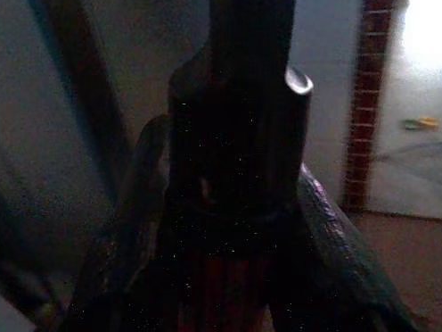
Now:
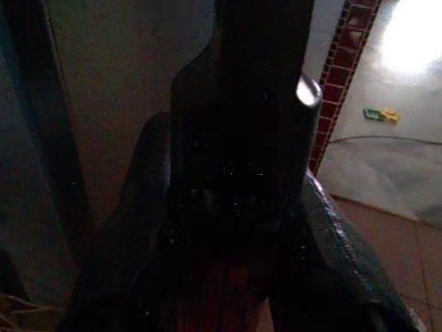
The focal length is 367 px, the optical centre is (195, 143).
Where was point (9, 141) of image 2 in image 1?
[97, 222]
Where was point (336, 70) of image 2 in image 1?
[364, 95]
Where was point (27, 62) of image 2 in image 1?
[110, 158]
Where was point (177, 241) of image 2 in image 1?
on the gripper
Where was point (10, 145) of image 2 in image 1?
[98, 225]
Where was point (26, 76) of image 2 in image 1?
[110, 168]
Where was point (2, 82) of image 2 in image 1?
[90, 176]
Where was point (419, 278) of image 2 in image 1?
out of view
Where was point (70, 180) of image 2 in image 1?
hidden
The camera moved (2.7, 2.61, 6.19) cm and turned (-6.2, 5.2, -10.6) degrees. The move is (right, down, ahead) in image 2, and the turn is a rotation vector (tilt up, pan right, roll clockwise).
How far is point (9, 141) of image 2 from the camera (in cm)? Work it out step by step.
Match in image 1: (97, 222)
Lens distortion: small
With the camera's turn undone = (97, 222) rotated by (6.2, -5.2, 10.6) degrees = (53, 161)
Disparity in x = 53 - 9 = 44 px
Pixels from centre = 53 - 195 = -142 px
Depth = (focal length · move right - pixels from centre · move ahead) / disparity = (367 · 2.7 - (-142) · 6.19) / 44 = (990.9 - (-878.98)) / 44 = 1869.88 / 44 = 42.5 cm
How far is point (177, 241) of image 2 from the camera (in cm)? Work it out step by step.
Match in image 1: it moves with the camera, so can't triangulate
Depth ≈ 6.7 cm
